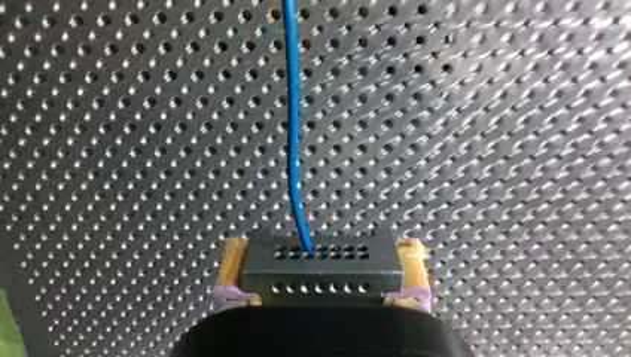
- pixel (36, 304) depth: 43.5cm.
- foreground pick, pixel (213, 252) vs pixel (182, 43): Pixel (182, 43).
- direct distance pixel (517, 191)–pixel (36, 304): 45.2cm.
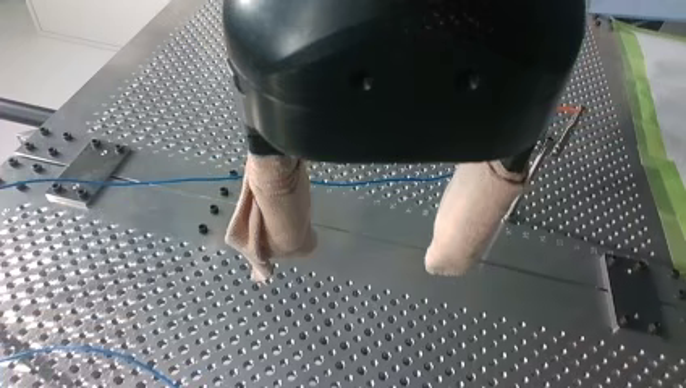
- pixel (157, 54) depth: 75.2cm.
- foreground pick, pixel (109, 180) vs pixel (50, 83): Pixel (109, 180).
- direct distance pixel (203, 301)–pixel (93, 130): 30.1cm.
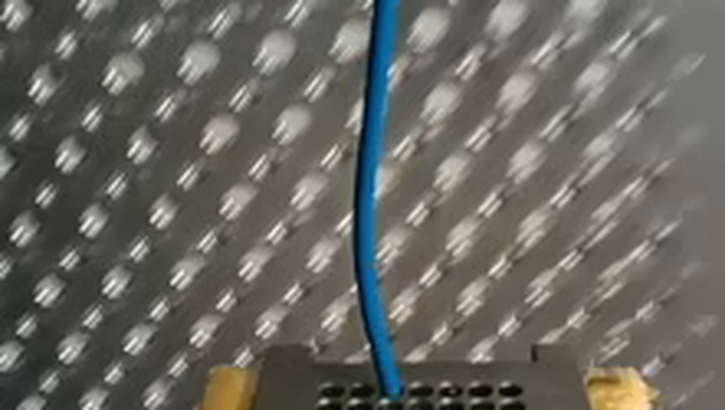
- pixel (21, 31) depth: 25.7cm.
- direct distance pixel (529, 214)–pixel (441, 113): 3.8cm.
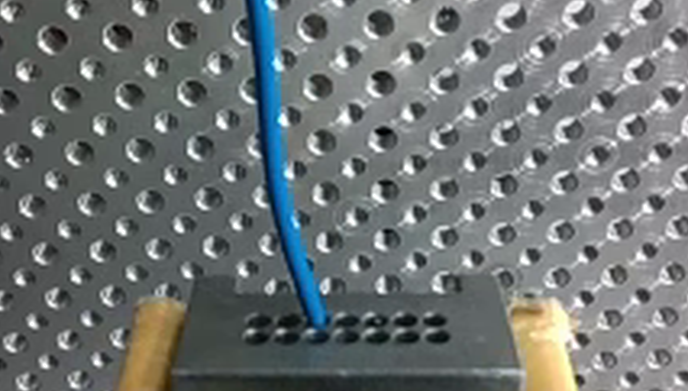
- pixel (673, 92) depth: 31.0cm.
- direct distance pixel (227, 169)–pixel (621, 353): 16.2cm.
